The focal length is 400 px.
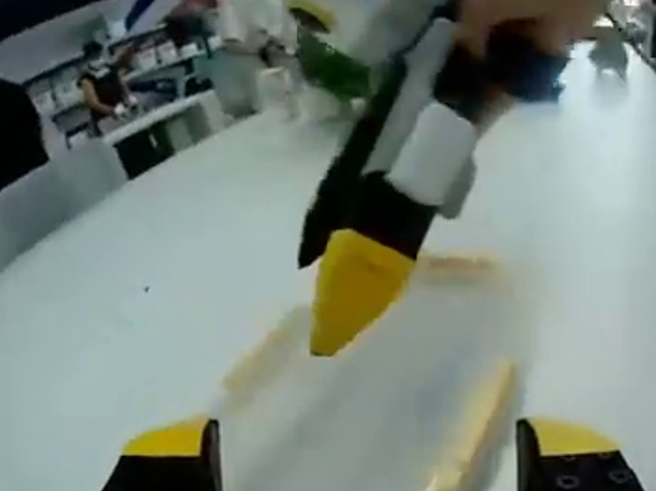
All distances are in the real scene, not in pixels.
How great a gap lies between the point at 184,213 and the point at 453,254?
0.437 metres

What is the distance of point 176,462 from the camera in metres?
0.082

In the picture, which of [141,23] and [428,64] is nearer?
[428,64]

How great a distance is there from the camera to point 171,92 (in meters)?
4.402

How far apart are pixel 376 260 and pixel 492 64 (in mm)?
108

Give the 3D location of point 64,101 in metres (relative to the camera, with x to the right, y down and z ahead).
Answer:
(-2.923, -1.525, 3.404)

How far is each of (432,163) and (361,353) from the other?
166 millimetres

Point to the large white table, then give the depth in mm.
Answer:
(96, 350), 345 mm

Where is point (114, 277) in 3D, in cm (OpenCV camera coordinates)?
(-28.7, 4.3, 47.5)

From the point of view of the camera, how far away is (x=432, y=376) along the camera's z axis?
9.03 inches

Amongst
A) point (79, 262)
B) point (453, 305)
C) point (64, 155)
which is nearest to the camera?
point (453, 305)

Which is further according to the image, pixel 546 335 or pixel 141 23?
pixel 141 23

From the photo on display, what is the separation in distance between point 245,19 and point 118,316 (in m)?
1.319

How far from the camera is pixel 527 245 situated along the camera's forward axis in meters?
0.306

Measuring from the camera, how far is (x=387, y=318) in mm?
285

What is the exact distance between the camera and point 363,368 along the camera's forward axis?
25.0cm

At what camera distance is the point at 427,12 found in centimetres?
13.5

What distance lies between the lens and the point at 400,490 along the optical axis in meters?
0.172
